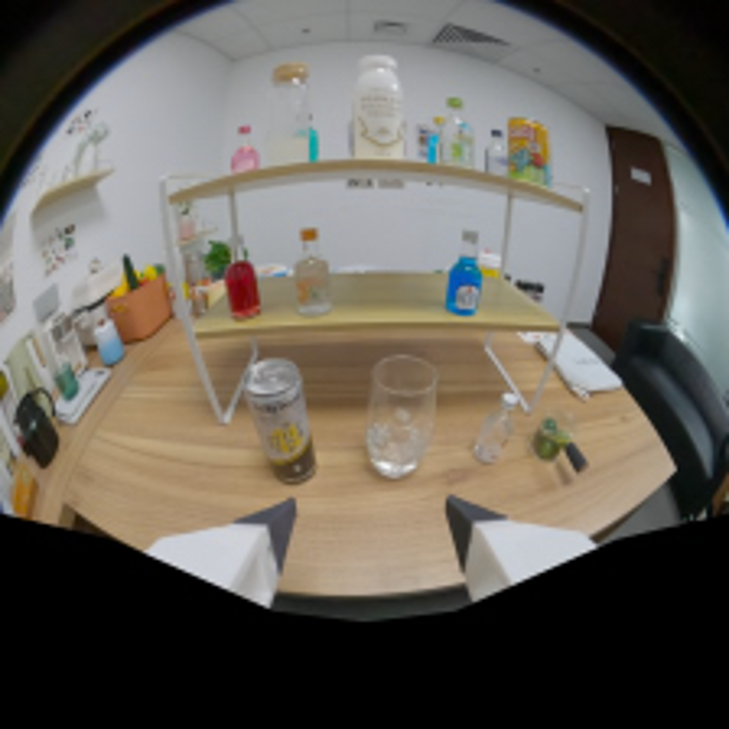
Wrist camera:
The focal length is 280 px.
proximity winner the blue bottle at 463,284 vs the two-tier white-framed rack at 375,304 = blue bottle
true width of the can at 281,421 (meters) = 0.050
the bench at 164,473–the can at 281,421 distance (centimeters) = 22.9
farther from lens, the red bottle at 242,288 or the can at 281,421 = red bottle
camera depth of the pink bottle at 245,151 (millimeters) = 276
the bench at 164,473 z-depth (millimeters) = 299
